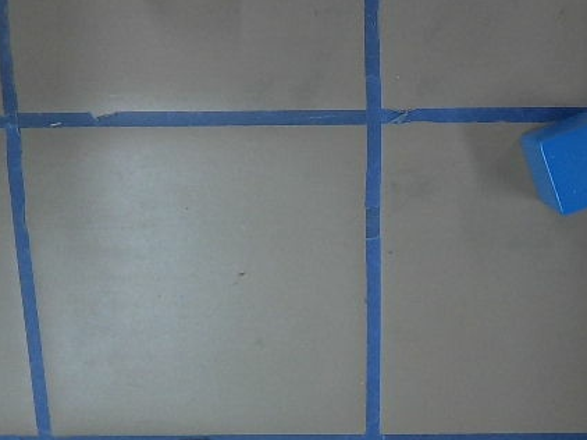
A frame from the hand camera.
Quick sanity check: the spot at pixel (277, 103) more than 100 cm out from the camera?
No

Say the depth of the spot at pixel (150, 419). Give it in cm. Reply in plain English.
The scene depth at the spot at pixel (150, 419) is 49.2 cm.

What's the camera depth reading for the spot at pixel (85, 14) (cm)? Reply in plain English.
The scene depth at the spot at pixel (85, 14) is 43.7 cm.

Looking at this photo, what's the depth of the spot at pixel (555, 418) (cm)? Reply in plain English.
In this image, the depth of the spot at pixel (555, 418) is roughly 46.0 cm.

